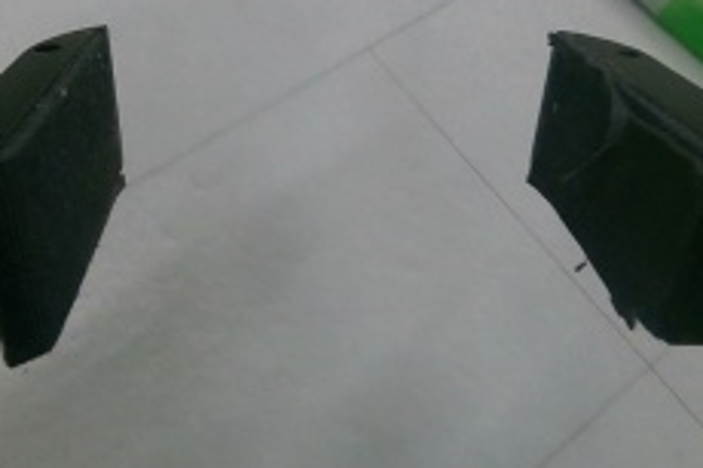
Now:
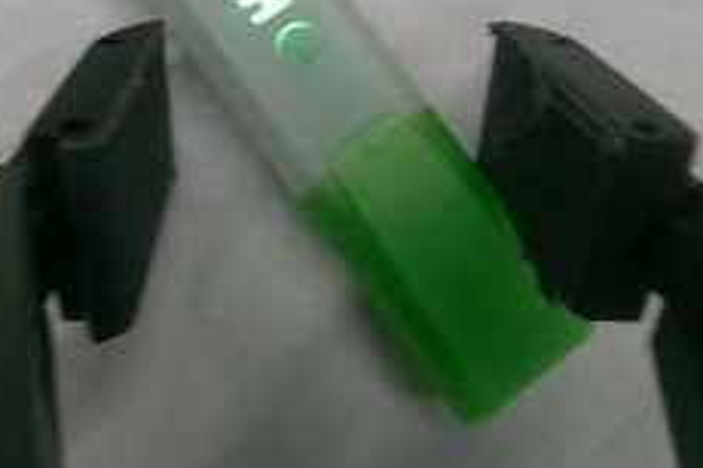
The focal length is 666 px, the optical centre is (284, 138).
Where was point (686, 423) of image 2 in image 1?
on the gripper
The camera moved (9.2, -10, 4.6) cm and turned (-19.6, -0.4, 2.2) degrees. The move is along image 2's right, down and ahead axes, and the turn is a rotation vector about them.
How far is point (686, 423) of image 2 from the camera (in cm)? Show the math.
In image 1: it moves with the camera, so can't triangulate
Estimated depth ≈ 6.2 cm
